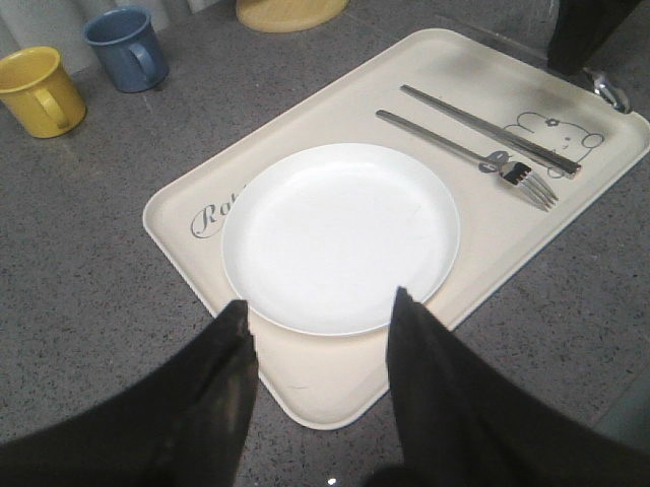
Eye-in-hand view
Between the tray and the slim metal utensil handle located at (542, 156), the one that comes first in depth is the tray.
